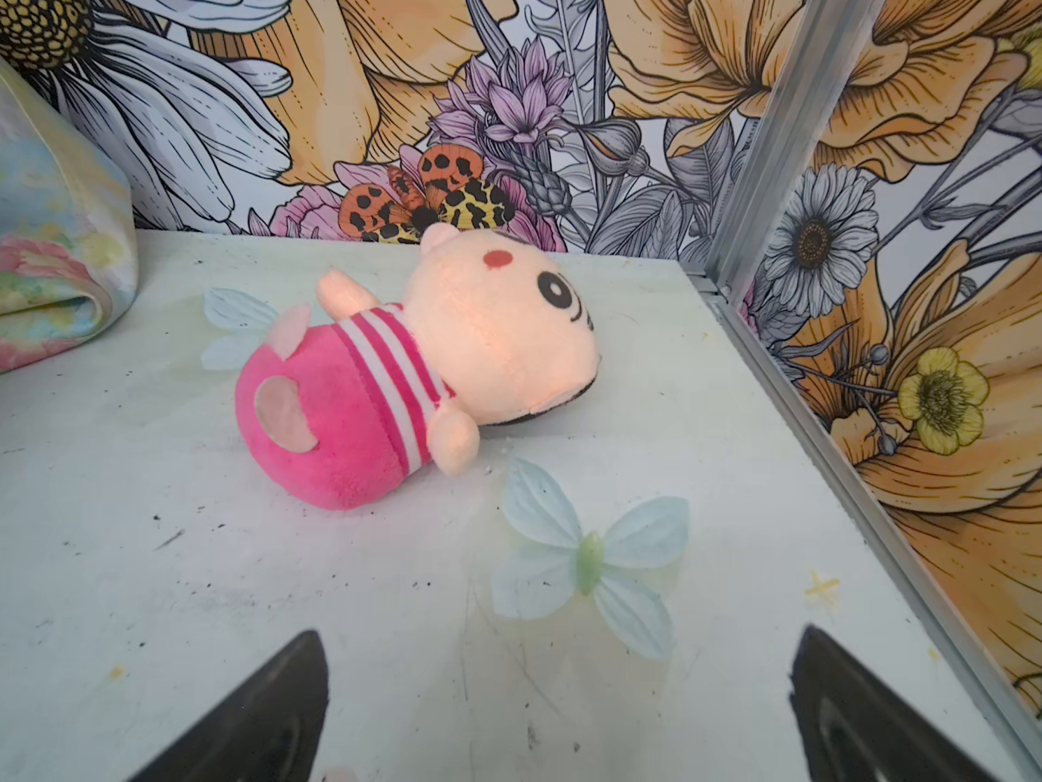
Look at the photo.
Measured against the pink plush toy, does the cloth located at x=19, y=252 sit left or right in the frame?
Left.
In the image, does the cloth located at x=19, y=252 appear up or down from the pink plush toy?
Up.
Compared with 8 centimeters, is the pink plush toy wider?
Yep.
